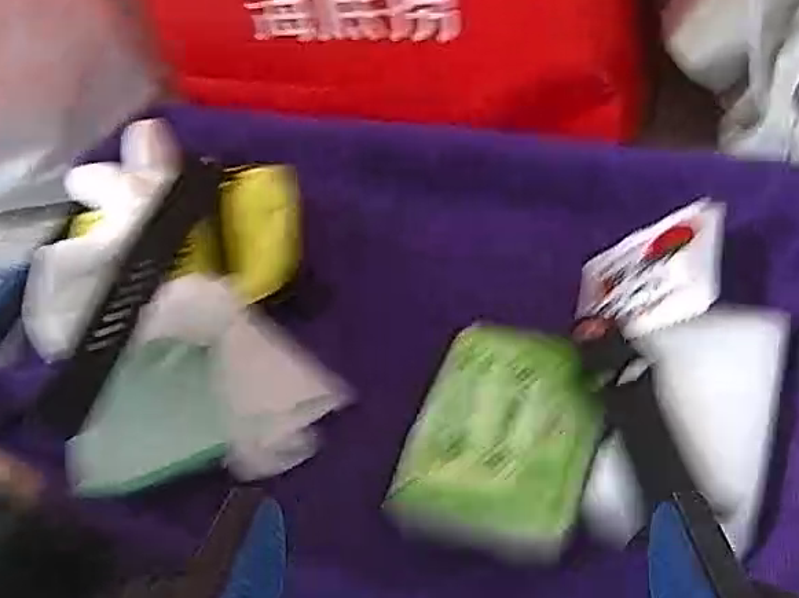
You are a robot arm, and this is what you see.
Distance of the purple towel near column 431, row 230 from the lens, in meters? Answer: about 0.364 m
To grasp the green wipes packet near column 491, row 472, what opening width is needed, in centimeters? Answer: about 5.8 cm
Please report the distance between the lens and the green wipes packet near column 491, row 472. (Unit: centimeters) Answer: about 25.4 cm
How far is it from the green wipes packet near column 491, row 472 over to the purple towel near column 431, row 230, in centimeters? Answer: about 13.9 cm
